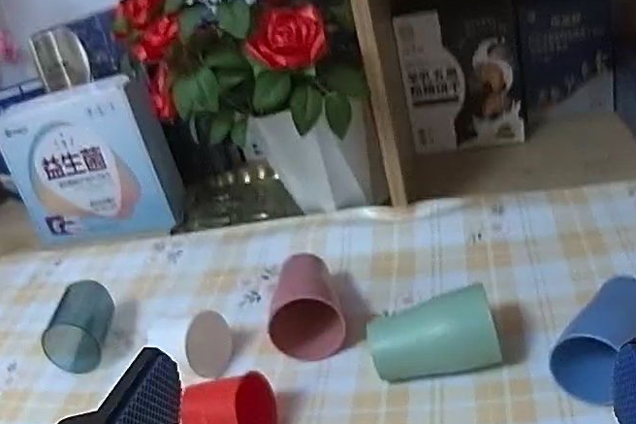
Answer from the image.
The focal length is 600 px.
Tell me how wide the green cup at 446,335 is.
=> 6.3 cm
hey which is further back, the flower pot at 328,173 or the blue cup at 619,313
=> the flower pot
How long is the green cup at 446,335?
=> 10.3 cm
